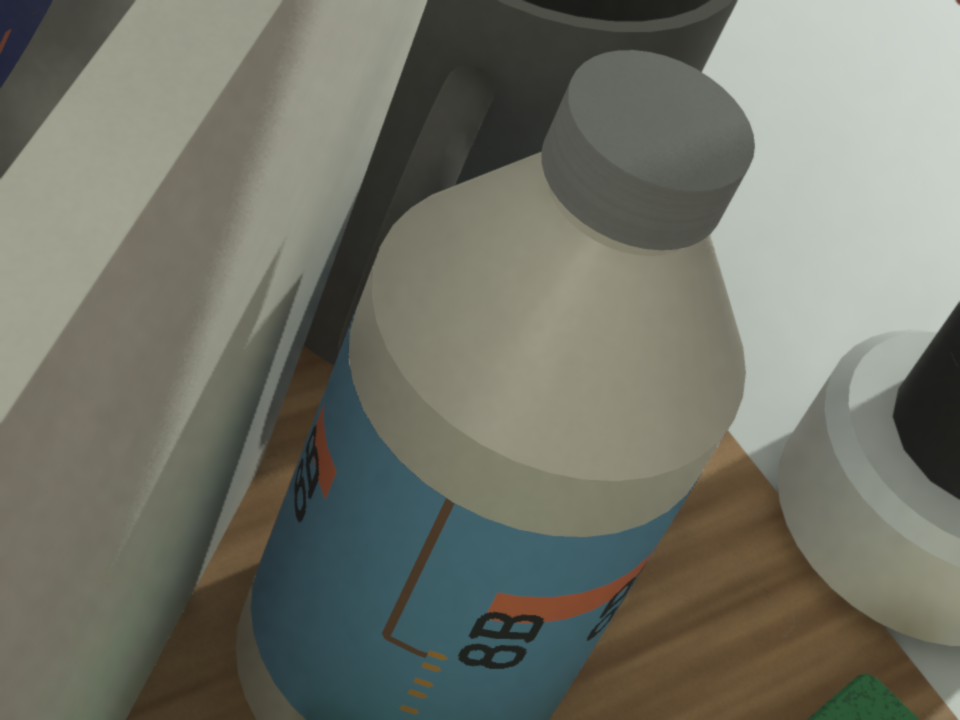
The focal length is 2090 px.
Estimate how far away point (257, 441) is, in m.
0.415
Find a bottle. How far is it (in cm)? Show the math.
Pixel: (510, 417)
Edges: (343, 343), (698, 477)
Apparent size = sqrt((698 - 343)^2 + (477 - 343)^2) = 379 px
Real size ≈ 6.4 cm
Depth = focal length * real size / apparent size = 2090 * 6.4 / 379 = 35.3 cm
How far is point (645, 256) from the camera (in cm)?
31.9
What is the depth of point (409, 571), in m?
0.354
